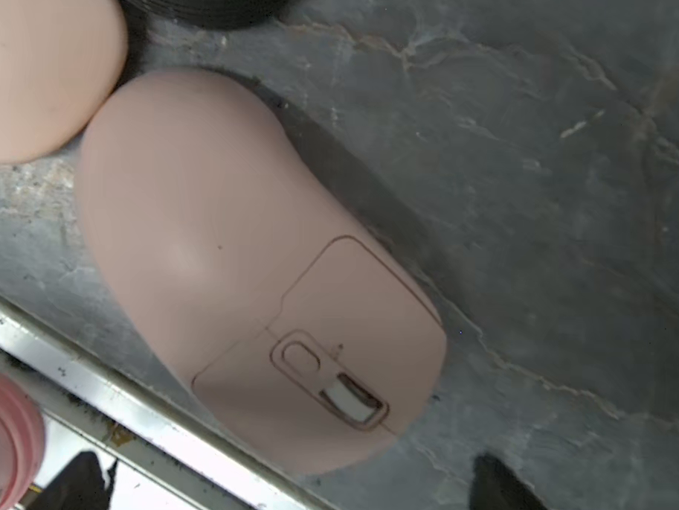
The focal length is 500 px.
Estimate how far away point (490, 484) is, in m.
0.08
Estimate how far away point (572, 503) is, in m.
0.16
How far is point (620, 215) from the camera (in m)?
0.14
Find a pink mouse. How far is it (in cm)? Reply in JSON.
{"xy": [263, 295], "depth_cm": 11.1}
